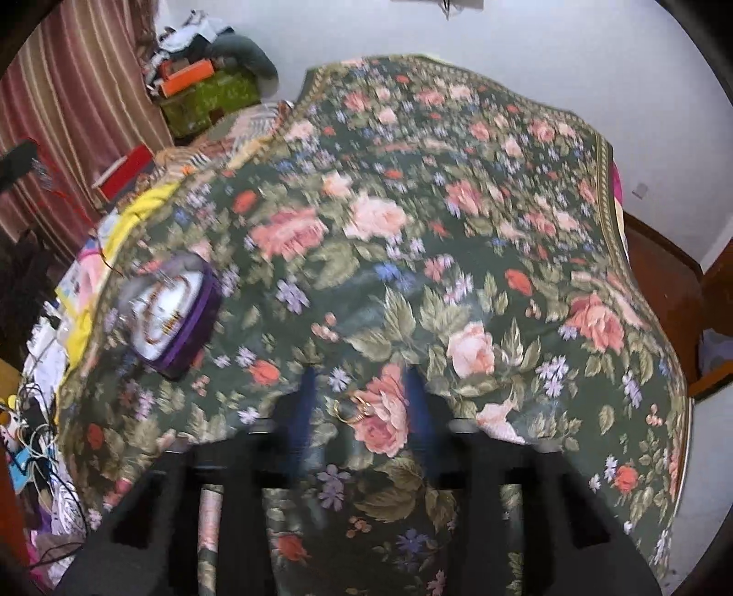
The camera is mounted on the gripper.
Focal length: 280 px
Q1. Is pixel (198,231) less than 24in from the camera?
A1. yes

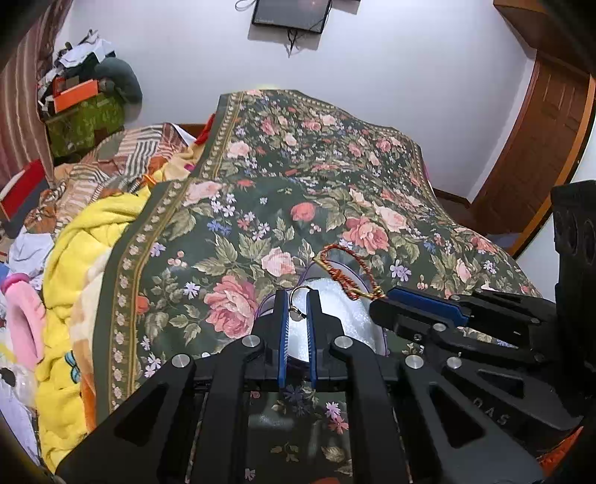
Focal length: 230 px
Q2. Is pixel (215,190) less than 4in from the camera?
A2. no

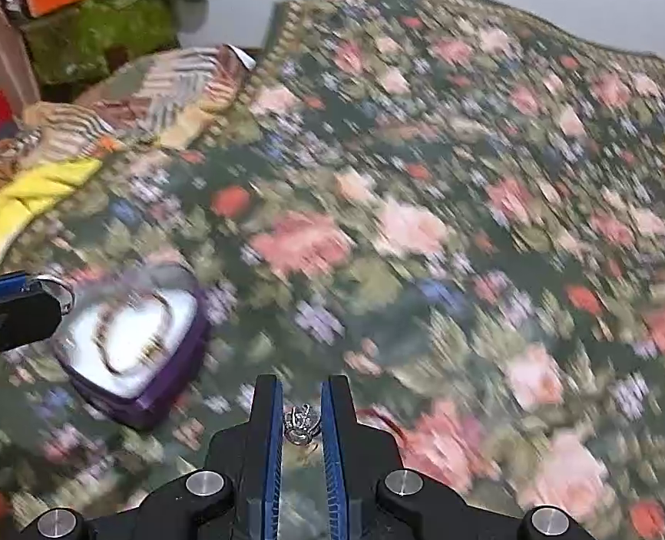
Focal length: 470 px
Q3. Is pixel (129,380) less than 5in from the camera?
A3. no

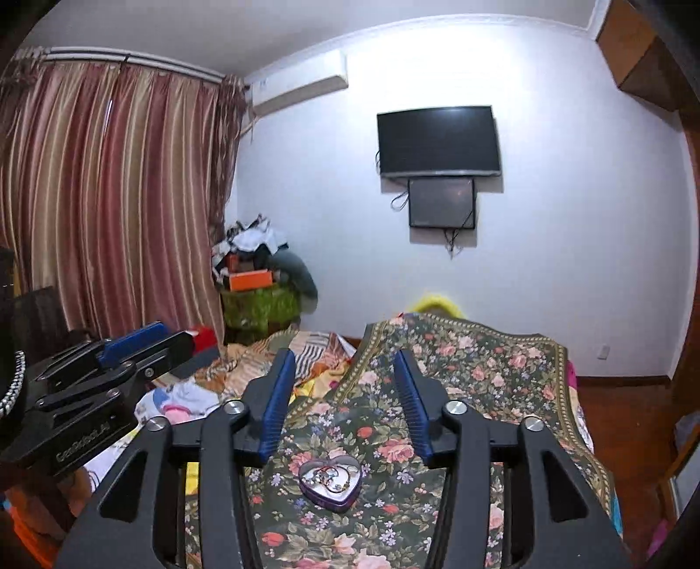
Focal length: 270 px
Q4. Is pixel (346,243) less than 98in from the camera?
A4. yes

